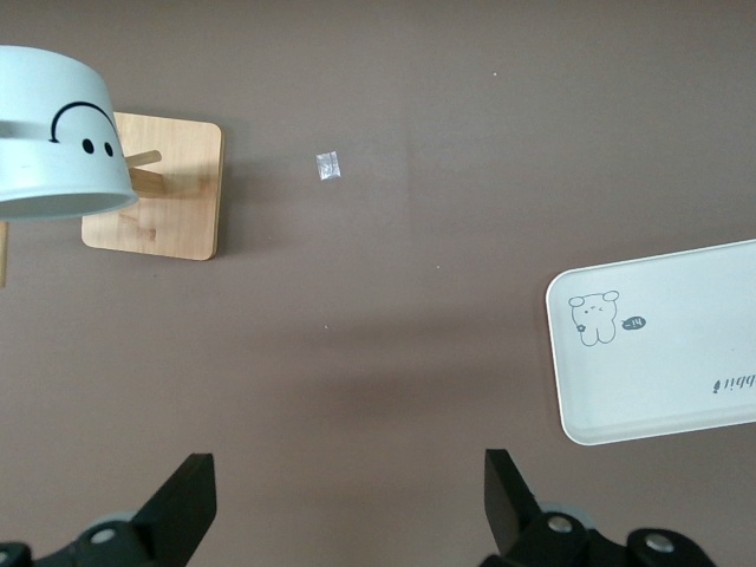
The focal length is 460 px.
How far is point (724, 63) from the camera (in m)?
0.505
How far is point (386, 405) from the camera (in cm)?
56.4
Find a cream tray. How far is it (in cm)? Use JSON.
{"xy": [662, 354], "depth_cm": 54.4}
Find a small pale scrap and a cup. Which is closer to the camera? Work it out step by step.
Small pale scrap: pixel (328, 167), depth ≈ 53.2 cm
Cup: pixel (53, 136), depth ≈ 26.3 cm
Comparison: 26.3 < 53.2
Closer to the camera: cup
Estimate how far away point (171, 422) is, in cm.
57.5
